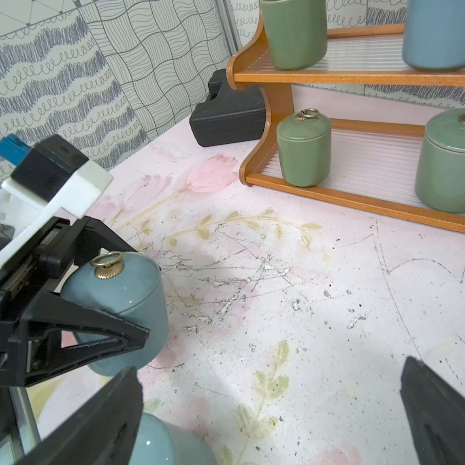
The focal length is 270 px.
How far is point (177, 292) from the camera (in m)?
0.361
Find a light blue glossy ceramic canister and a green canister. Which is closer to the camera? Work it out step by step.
Light blue glossy ceramic canister: at (450, 13), depth ~ 22.9 cm
Green canister: at (304, 129), depth ~ 35.4 cm
Depths: 22.9 < 35.4
Answer: light blue glossy ceramic canister
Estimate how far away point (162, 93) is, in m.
0.681
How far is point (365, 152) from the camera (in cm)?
44.1
